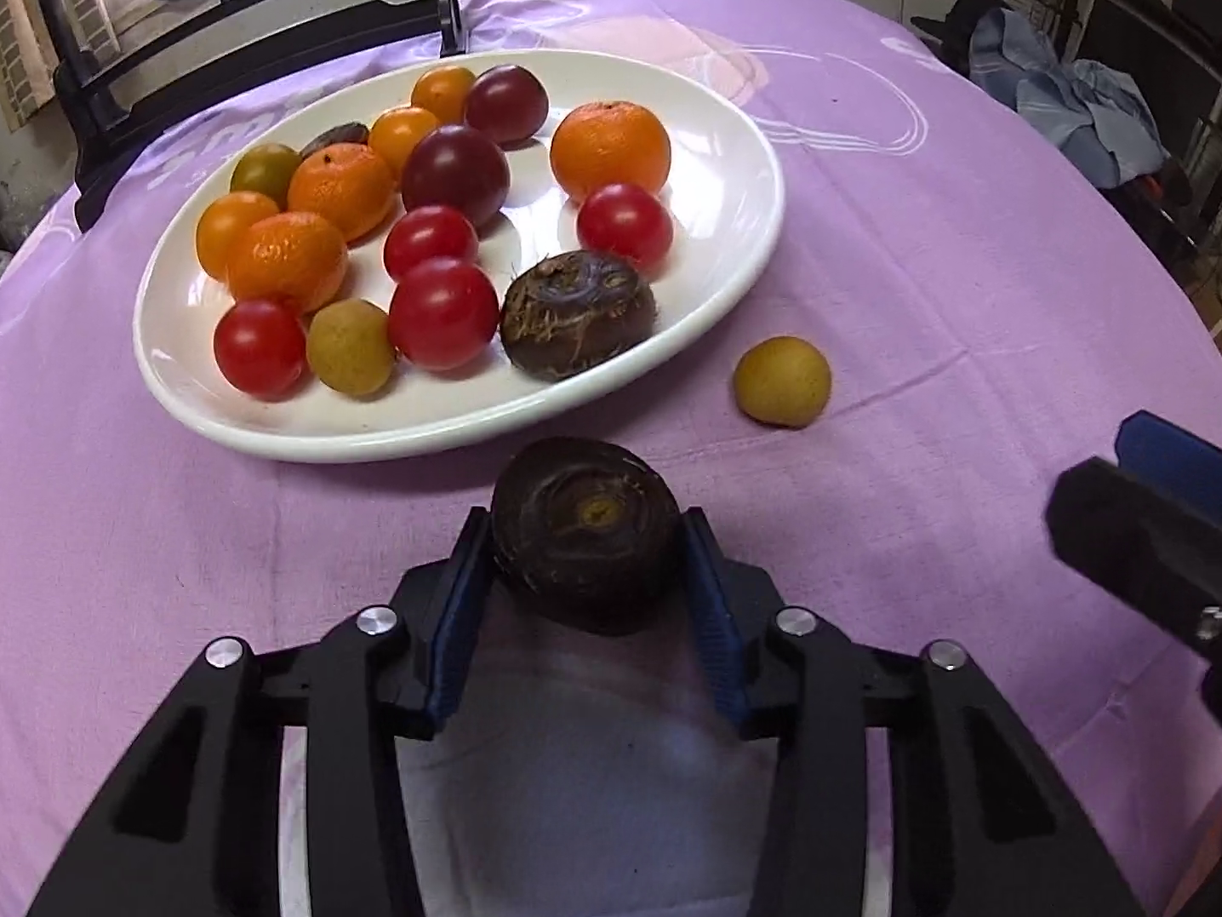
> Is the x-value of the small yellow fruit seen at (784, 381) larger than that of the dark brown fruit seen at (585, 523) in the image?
yes
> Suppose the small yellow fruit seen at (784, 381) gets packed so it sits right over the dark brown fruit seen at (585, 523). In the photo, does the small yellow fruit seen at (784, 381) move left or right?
left
